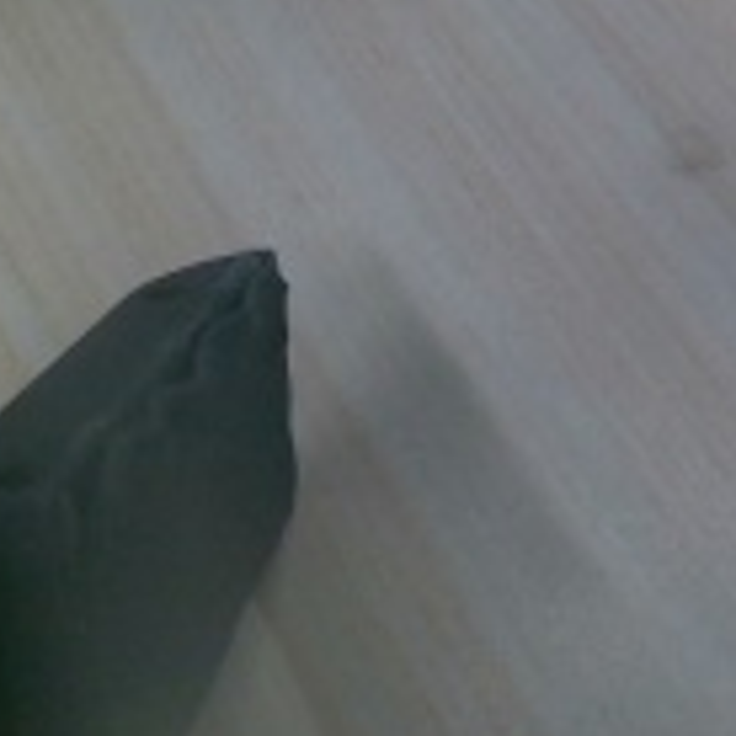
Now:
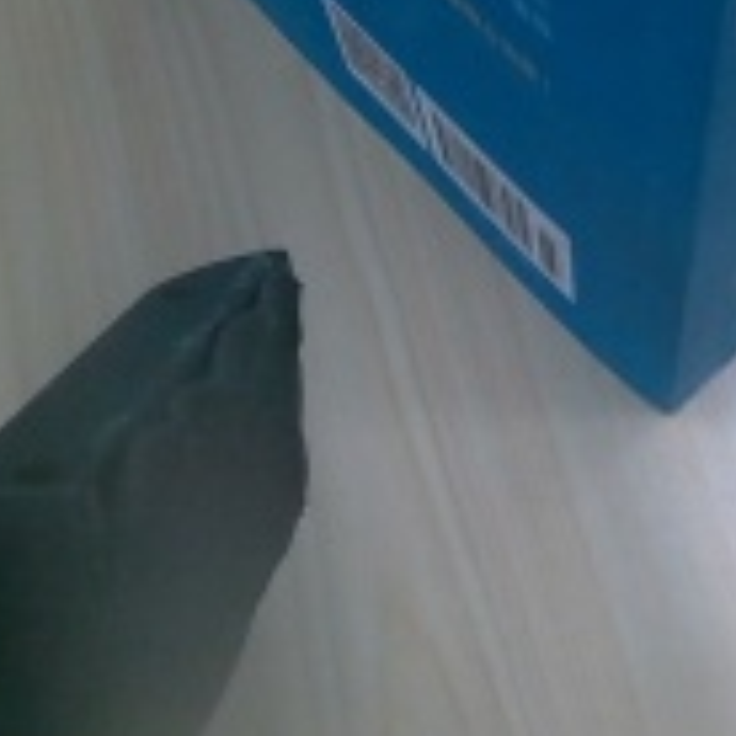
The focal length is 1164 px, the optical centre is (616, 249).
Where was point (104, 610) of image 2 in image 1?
on the gripper
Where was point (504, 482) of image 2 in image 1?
[63, 154]
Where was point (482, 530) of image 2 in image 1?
[32, 232]
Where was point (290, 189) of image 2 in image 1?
out of view
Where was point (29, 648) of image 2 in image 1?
on the gripper
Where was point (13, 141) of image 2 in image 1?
out of view
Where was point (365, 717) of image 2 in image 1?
out of view
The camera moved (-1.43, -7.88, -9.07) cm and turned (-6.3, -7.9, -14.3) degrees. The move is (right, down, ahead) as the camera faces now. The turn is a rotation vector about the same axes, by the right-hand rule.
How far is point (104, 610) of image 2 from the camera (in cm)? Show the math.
In image 1: it moves with the camera, so can't triangulate
Depth by eye ≈ 6.3 cm
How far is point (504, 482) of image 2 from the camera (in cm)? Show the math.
In image 1: (63, 154)
Lens distortion: small
Corrected for the turn = (63, 154) rotated by (6.3, 7.9, 14.3) degrees = (292, -78)
Parallax in y = -78 - 482 = -560 px
Pixels from centre = -78 - 249 = -327 px
Depth = (focal length * move down - pixels from centre * move ahead) / parallax = (1164 * (-7.88) - (-327) * (-9.07)) / (-560) = (-9172.32 - 2965.89) / (-560) = -12138.21 / (-560) = 21.7 cm
